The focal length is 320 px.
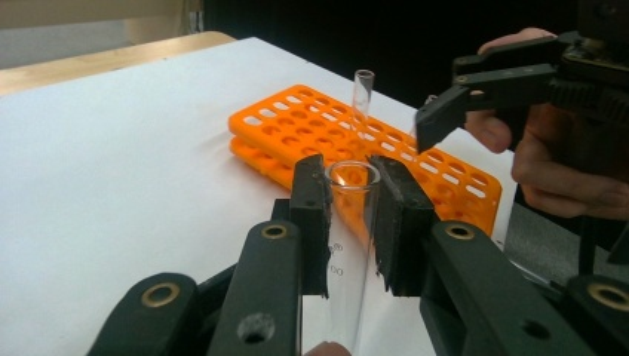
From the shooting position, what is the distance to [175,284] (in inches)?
2.42

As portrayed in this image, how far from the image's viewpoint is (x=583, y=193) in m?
0.190

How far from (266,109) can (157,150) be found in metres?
0.115

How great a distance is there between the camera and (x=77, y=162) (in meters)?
0.284

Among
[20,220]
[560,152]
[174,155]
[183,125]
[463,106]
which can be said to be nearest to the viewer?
[463,106]

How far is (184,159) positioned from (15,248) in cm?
14.1

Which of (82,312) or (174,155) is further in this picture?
(174,155)

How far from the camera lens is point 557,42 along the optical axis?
18.4cm

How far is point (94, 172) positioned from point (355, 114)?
234mm

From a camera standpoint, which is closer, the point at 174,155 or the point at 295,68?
the point at 174,155

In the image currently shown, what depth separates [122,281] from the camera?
213mm

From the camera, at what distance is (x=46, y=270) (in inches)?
8.20

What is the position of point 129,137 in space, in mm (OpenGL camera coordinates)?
(-187, 41, -324)

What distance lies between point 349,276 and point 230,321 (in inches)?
2.08

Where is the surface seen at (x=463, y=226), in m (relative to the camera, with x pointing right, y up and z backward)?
(0.035, -0.011, -0.076)

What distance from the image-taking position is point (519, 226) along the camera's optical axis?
127.7 cm

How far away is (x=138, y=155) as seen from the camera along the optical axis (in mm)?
307
